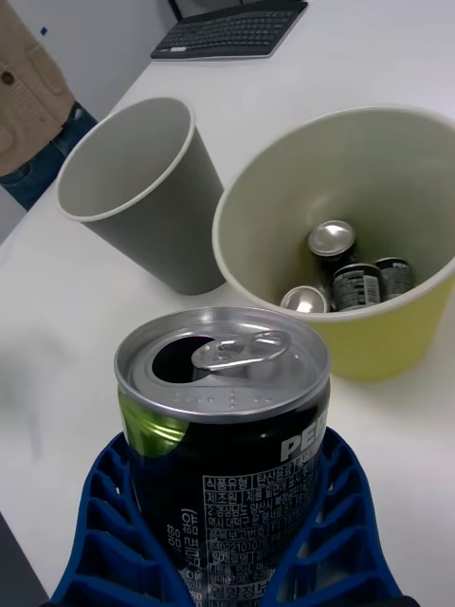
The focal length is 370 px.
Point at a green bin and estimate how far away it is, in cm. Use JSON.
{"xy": [408, 332], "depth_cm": 29.0}
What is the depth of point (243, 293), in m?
0.283
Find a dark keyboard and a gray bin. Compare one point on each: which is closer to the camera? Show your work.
Dark keyboard: pixel (232, 29), depth ≈ 92.6 cm
Gray bin: pixel (156, 237), depth ≈ 46.1 cm
Depths: 46.1 < 92.6
Closer: gray bin
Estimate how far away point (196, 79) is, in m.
0.920
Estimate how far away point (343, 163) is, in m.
0.366
